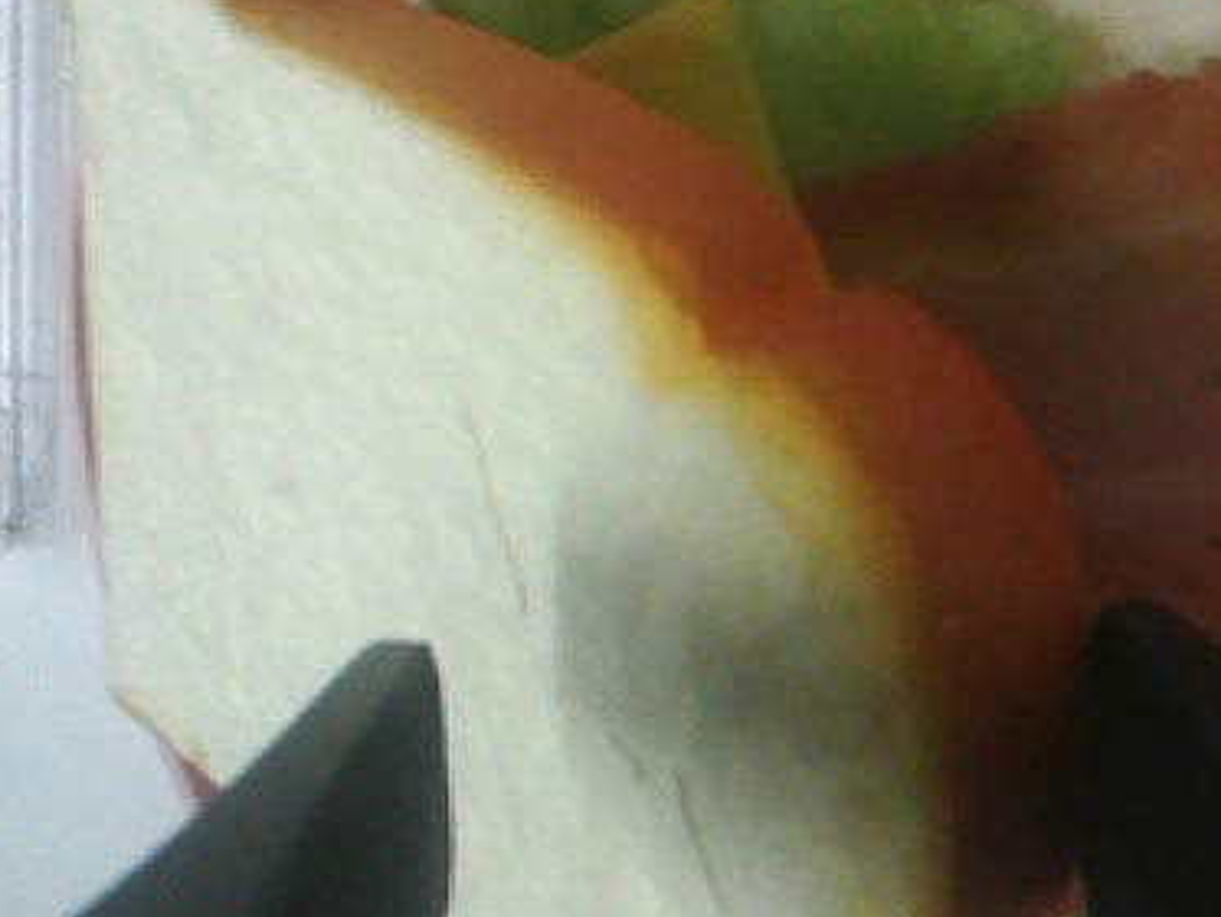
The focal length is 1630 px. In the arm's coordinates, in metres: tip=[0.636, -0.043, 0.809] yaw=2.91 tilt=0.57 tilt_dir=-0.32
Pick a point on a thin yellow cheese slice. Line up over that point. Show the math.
Thin yellow cheese slice: at (685, 86)
Where the gripper would land: (736, 742)
Error right in the picture ≈ -0.027 m
Error up in the picture ≈ 0.041 m
Picture right, in the arm's axes = (cos(yaw), sin(yaw)) = (cos(2.91), sin(2.91)) = (-0.973, 0.230)
Picture up, in the arm's axes = (-sin(yaw), cos(yaw)) = (-0.230, -0.973)
Move = error right × picture right + error up × picture up = -0.027 × (-0.973, 0.230) + 0.041 × (-0.230, -0.973) = (0.017, -0.046) m
New position = tip + move = (0.636, -0.043) + (0.017, -0.046) = (0.653, -0.089) m
Length of the move = √(0.017² + (-0.046)²) = 0.049 m
Lined up before the move (within 0.02 m)? 0.049 ≥ 0.02, so no
